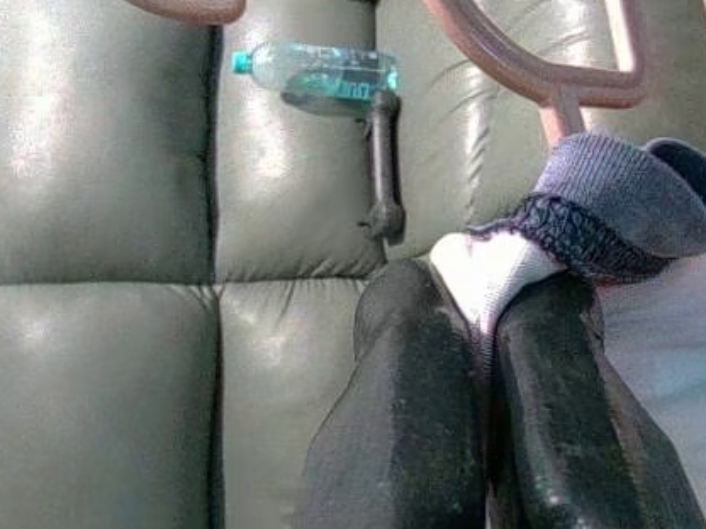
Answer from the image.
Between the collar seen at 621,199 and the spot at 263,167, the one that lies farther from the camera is the spot at 263,167.
